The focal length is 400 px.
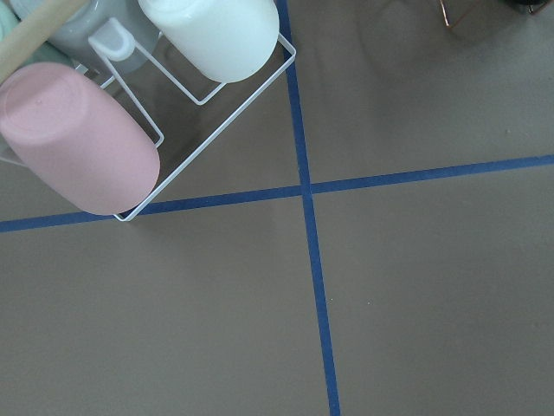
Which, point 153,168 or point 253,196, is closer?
point 153,168

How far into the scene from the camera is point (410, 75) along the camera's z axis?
1.287 ft

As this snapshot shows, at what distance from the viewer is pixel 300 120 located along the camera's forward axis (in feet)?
1.264

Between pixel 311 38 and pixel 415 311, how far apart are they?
280 mm

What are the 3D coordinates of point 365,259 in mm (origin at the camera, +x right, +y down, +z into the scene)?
(84, 47, 383)

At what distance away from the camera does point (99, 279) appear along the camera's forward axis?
1.214 ft

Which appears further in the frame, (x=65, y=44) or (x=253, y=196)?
(x=253, y=196)

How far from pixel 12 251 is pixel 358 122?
0.344m

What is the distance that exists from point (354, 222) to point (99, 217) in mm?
238

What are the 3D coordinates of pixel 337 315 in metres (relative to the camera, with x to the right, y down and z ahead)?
(0.056, 0.099, 0.380)

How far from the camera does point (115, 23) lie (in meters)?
0.226

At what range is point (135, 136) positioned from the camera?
27.4 cm

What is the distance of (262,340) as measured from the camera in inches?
14.79

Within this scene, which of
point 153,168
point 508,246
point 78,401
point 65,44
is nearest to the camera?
point 65,44

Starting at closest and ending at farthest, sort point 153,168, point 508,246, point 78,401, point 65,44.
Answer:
point 65,44 < point 153,168 < point 78,401 < point 508,246

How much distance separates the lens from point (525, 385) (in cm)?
38.7

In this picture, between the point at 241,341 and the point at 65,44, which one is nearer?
the point at 65,44

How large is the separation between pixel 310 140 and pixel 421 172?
112 millimetres

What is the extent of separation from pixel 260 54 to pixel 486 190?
25.7 cm

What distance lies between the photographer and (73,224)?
37.1 centimetres

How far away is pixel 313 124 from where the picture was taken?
386mm

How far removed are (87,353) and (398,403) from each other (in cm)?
29.3

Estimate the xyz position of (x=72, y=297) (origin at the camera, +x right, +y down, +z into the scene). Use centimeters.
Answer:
(-18.8, 8.0, 36.8)
